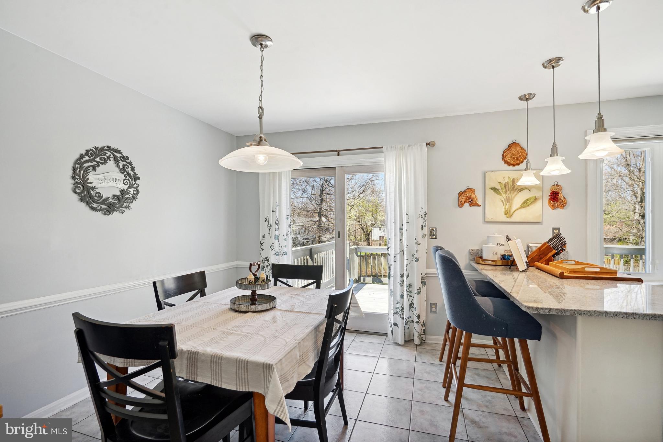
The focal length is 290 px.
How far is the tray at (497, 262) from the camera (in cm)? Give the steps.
Edge pixels: (474, 259), (515, 264)
Physical size: about 39.3 cm
Size in pixels = sqrt((515 - 474)^2 + (264 - 259)^2) = 41 px
Depth = focal length * physical size / size in pixels = 290 * 39.3 / 41 = 278.0 cm
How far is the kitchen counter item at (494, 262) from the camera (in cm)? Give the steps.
Edge pixels: (474, 259), (514, 264)
Physical size: about 38.9 cm
Size in pixels = sqrt((514 - 474)^2 + (264 - 259)^2) = 40 px
Depth = focal length * physical size / size in pixels = 290 * 38.9 / 40 = 282.0 cm
